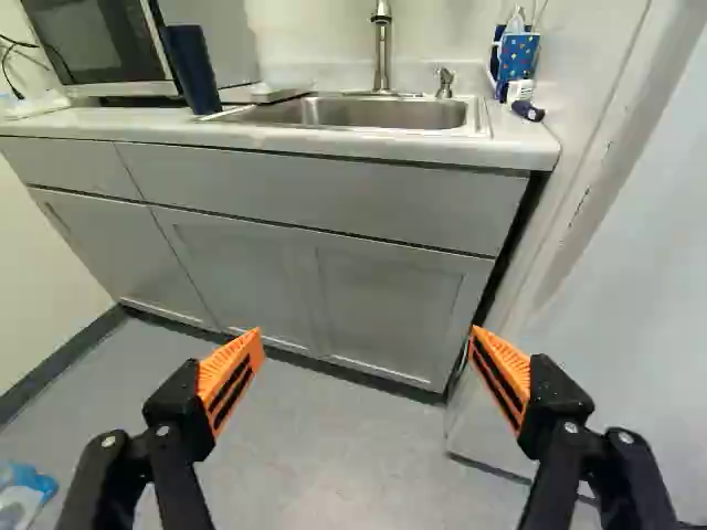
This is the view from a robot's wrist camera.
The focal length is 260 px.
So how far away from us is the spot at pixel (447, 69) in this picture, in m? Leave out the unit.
0.791
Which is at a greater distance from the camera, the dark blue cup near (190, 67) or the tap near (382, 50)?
tap
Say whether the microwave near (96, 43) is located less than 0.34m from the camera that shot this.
no
